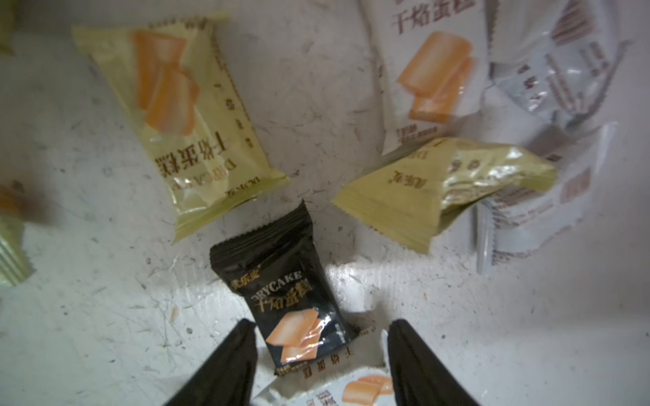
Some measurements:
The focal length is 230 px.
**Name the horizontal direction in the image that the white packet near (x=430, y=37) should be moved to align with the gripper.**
Left

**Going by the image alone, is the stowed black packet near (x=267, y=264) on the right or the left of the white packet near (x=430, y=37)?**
Left

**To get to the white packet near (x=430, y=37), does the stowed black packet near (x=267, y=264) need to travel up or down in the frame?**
Up

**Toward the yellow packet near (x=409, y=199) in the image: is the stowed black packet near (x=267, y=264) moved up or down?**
Up

